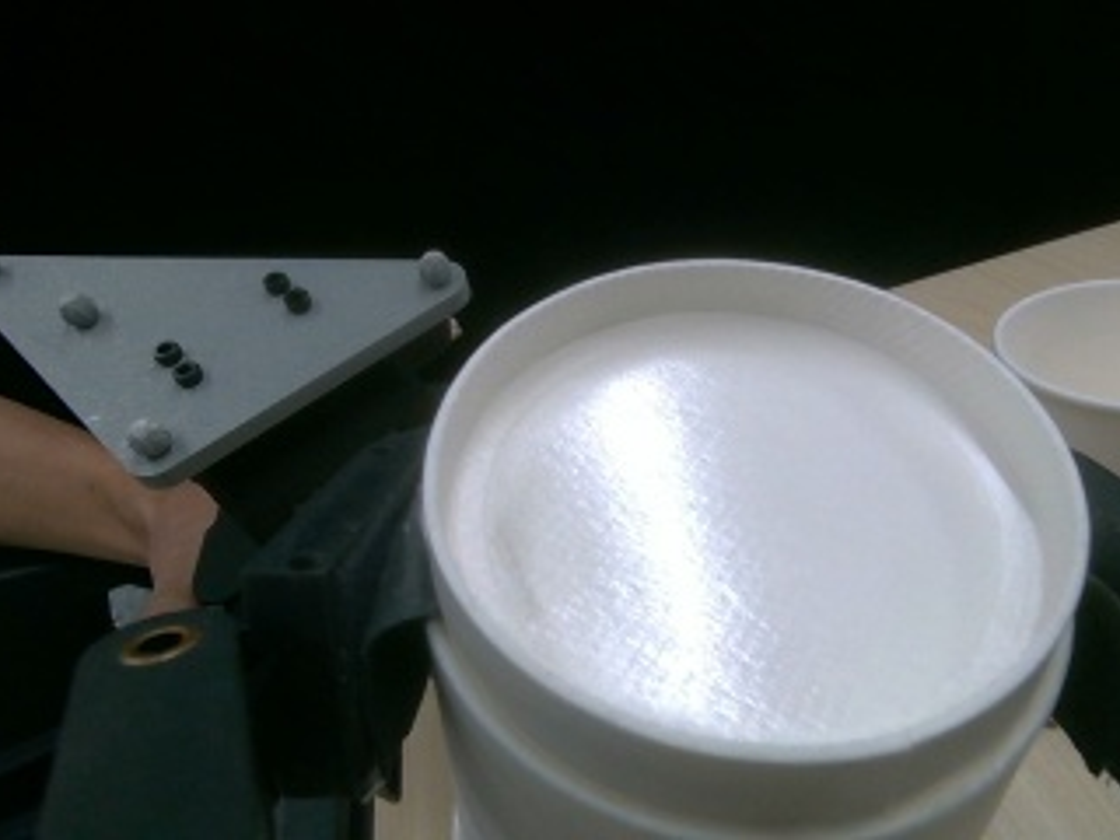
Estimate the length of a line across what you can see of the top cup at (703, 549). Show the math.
Actual span ≈ 6.0 cm
Edge pixels: (432, 549), (1086, 549)
Span in the image = 1086 − 432 = 654 px
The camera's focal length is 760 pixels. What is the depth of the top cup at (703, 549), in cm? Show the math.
Depth = focal length × actual span ÷ span in the image = 760 × 6.0 ÷ 654 = 7.0 cm
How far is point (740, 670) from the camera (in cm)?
6.7
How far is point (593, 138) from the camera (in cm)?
73.4
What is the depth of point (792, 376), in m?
0.09
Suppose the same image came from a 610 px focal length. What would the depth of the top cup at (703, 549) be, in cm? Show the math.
Depth = focal length × actual span ÷ span in the image = 610 × 6.0 ÷ 654 = 5.6 cm
